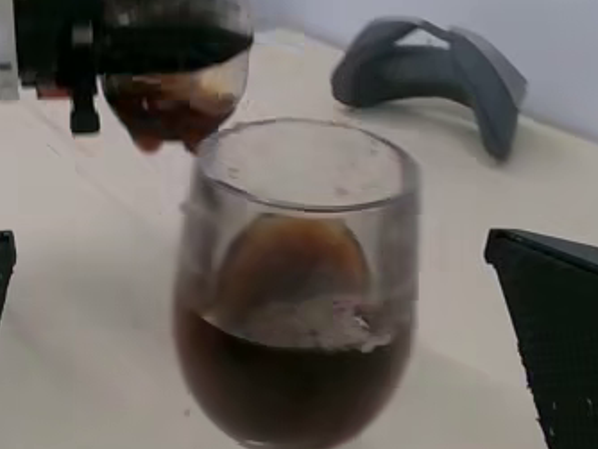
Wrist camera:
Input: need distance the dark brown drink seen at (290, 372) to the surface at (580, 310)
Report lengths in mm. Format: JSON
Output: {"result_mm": 109}
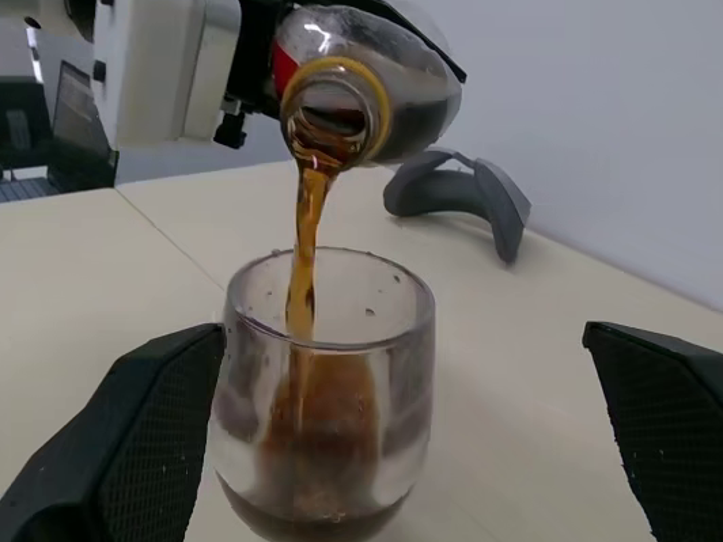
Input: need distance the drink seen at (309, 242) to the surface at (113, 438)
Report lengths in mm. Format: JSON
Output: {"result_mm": 108}
